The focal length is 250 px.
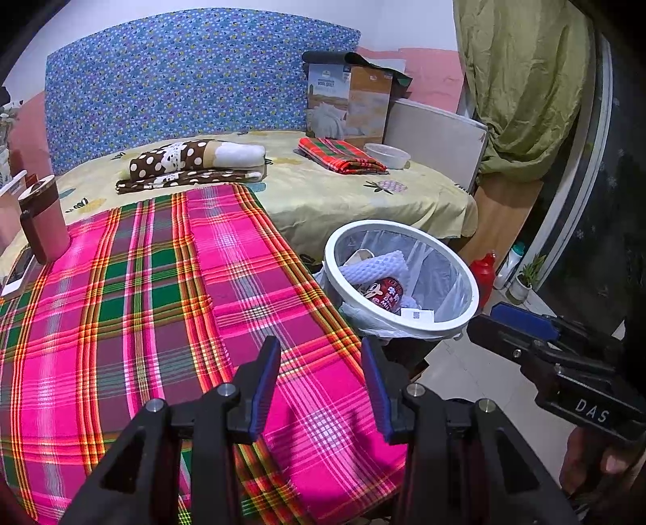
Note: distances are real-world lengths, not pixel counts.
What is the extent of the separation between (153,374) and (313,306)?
17.9 cm

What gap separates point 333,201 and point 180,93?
1109 mm

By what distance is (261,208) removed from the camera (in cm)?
41.9

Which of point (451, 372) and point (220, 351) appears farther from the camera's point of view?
point (451, 372)

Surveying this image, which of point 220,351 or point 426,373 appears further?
point 426,373

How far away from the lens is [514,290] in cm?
89.3

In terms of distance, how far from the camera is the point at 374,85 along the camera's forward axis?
954 mm

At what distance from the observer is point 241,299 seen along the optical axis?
25.8cm

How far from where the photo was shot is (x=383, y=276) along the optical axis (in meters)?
0.36

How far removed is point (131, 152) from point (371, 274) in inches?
52.51

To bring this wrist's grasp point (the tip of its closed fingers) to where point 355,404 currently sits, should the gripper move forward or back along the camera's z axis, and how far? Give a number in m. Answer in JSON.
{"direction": "forward", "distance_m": 0.057}

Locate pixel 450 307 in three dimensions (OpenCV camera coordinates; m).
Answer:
(0.214, 0.047, 0.366)

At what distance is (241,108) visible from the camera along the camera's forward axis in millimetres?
1116

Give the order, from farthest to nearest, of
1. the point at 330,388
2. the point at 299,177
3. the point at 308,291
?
the point at 299,177 → the point at 308,291 → the point at 330,388

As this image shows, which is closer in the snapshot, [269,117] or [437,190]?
[437,190]

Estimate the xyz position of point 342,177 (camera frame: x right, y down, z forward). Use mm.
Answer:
(80, -352, 817)

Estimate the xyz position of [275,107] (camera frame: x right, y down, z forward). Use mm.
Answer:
(-263, -1007, 1199)

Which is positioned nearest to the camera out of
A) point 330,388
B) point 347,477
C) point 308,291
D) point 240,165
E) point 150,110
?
point 347,477

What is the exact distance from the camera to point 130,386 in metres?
0.16

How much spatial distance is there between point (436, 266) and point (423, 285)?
1.93 inches

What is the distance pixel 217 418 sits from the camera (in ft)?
0.20

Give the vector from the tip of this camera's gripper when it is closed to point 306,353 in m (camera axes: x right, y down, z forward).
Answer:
(-0.012, 0.033, 0.091)

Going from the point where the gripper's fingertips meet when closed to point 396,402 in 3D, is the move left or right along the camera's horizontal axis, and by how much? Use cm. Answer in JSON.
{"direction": "right", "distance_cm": 2.5}

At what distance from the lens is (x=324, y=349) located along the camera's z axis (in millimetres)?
227

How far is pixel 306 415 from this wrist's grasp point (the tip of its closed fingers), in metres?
0.09

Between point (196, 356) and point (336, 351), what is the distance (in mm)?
131

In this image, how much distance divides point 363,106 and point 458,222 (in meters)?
0.74
